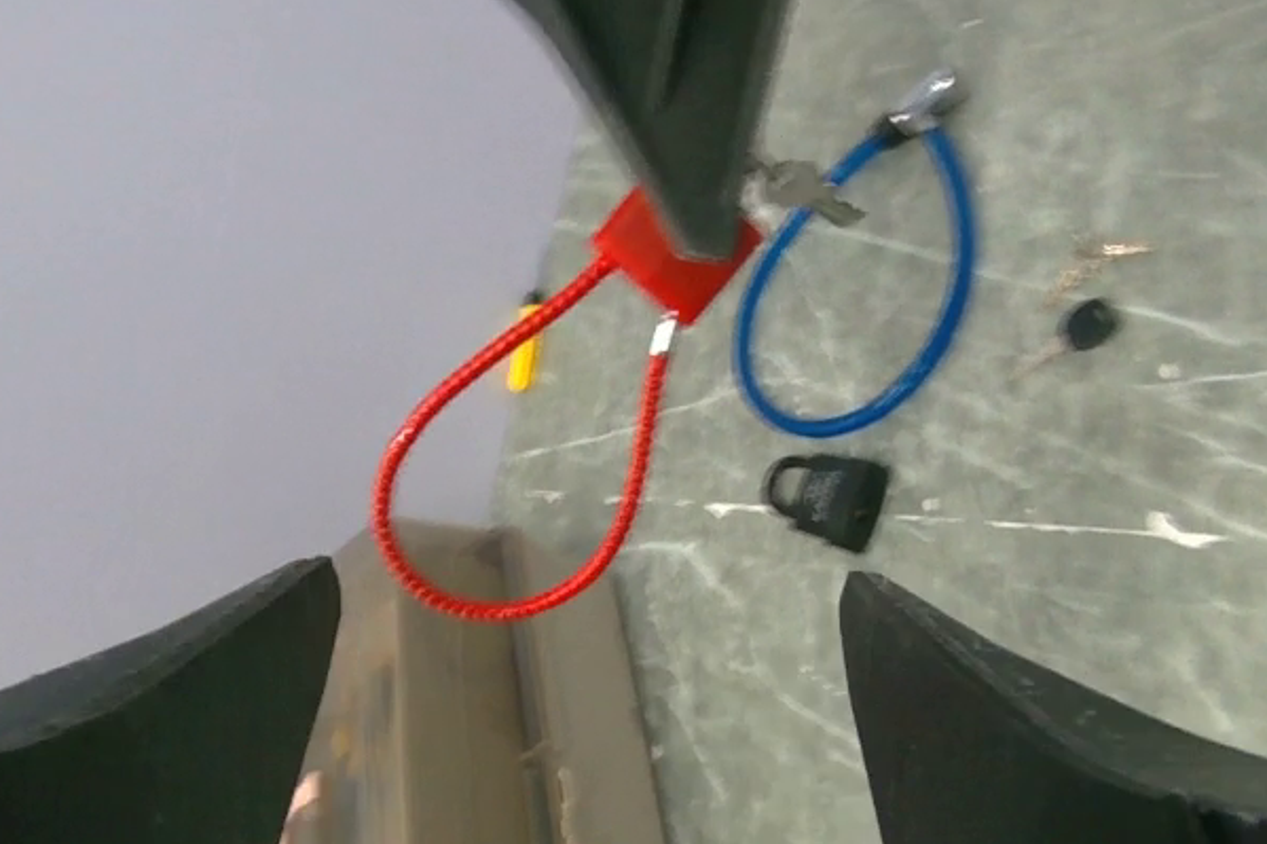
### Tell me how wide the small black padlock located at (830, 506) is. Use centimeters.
5.1 cm

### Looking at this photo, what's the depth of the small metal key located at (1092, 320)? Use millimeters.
493 mm

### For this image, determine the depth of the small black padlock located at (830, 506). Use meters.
0.558 m

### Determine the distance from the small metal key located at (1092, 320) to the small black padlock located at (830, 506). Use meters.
0.177 m

